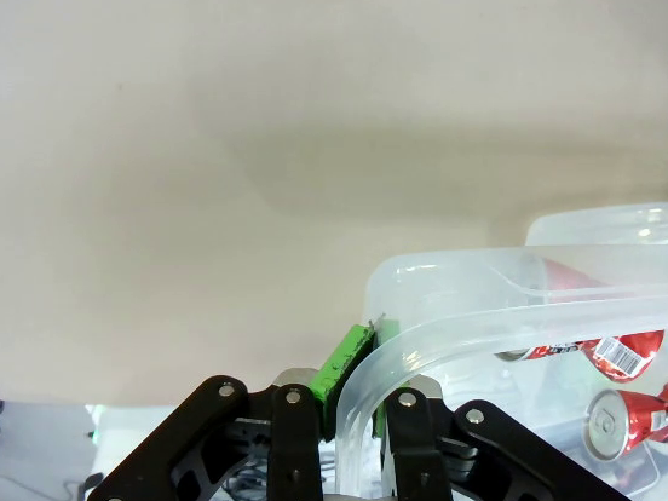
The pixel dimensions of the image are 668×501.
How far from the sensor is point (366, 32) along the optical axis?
0.938 ft

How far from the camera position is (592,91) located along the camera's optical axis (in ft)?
1.037

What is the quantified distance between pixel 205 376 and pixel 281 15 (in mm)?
350

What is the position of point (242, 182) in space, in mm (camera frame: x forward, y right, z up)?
(335, -71, 53)

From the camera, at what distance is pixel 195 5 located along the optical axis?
0.869ft

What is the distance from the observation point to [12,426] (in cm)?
150.8

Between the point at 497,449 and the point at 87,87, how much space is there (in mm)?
343

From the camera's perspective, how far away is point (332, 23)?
281 millimetres

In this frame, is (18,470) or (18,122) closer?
(18,122)

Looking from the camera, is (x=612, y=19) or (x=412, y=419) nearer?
(x=412, y=419)

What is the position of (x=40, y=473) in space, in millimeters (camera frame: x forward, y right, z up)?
(1685, -1510, -1150)

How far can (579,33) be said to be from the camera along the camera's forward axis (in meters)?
0.290

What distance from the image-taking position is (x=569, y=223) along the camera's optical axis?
1.228 feet

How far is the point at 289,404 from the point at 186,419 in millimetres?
26

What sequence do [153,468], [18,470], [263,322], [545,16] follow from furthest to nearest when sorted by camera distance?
1. [18,470]
2. [263,322]
3. [545,16]
4. [153,468]

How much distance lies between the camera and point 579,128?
333 millimetres

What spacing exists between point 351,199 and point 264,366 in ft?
0.649

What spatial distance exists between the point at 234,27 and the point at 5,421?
6.889 ft

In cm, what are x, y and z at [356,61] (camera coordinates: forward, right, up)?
(29.6, 1.6, 13.6)

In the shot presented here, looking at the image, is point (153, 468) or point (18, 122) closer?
point (153, 468)

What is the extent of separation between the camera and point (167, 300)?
38.3cm

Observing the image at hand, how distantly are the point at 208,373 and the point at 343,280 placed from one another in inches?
6.98

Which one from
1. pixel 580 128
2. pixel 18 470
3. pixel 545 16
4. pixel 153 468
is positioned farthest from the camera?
pixel 18 470
